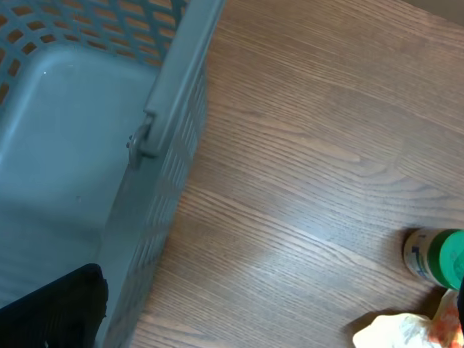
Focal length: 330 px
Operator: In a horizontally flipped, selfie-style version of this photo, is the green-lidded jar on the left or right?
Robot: left
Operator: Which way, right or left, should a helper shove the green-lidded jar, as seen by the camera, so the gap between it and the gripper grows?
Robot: right
